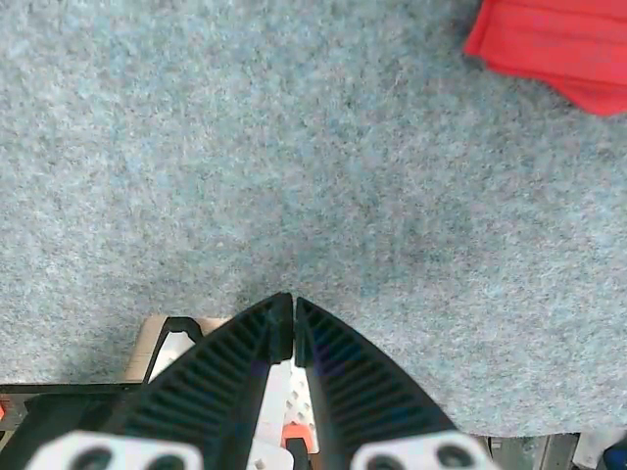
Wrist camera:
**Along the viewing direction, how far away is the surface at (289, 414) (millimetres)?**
247 millimetres

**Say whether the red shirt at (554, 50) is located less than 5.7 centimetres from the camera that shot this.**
No

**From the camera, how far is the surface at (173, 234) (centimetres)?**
21.0 centimetres

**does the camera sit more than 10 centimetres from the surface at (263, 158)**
Yes

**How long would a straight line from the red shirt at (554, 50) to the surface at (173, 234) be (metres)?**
0.170 metres

